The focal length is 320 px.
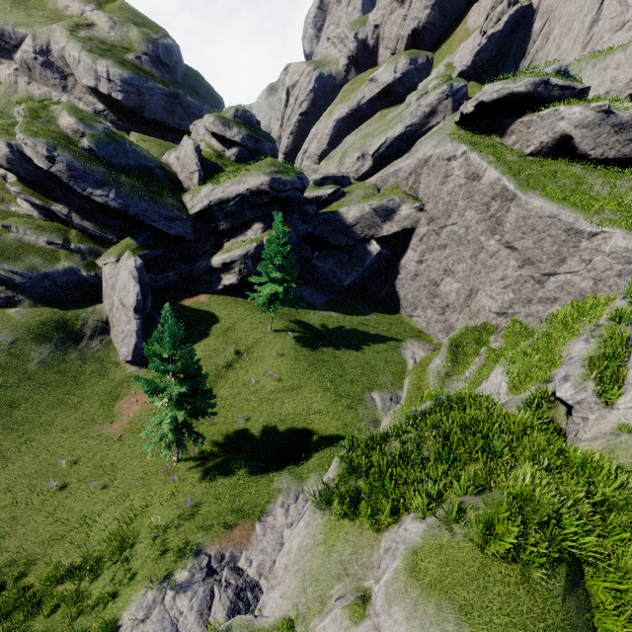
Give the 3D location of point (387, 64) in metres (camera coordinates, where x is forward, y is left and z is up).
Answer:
(53.62, -12.15, 42.65)

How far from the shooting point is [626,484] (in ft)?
27.1

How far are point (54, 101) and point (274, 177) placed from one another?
21.8 metres

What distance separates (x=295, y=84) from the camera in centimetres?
6019

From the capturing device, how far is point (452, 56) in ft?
166

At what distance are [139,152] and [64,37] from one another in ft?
103

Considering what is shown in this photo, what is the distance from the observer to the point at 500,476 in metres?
8.96

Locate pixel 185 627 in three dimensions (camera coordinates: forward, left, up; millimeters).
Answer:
(11117, 4603, -10961)

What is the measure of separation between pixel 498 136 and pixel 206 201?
92.2 feet

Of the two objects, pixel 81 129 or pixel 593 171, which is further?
pixel 81 129

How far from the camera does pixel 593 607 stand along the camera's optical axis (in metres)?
6.69

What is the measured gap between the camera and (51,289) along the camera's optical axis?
28453 millimetres

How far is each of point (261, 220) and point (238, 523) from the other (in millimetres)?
24922

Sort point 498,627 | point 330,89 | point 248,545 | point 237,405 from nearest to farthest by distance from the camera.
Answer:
point 498,627, point 248,545, point 237,405, point 330,89

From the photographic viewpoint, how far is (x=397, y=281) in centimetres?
3750

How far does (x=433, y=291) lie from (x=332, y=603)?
1154 inches

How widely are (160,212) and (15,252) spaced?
12304 mm

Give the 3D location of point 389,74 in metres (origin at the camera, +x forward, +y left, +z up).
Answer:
(53.22, -12.39, 40.66)

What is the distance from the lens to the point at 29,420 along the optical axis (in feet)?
72.4

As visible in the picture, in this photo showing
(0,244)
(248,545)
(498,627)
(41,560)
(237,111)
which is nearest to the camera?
(498,627)

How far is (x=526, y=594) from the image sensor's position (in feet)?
21.7

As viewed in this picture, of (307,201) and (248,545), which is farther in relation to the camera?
(307,201)

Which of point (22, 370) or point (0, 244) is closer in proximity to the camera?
point (22, 370)
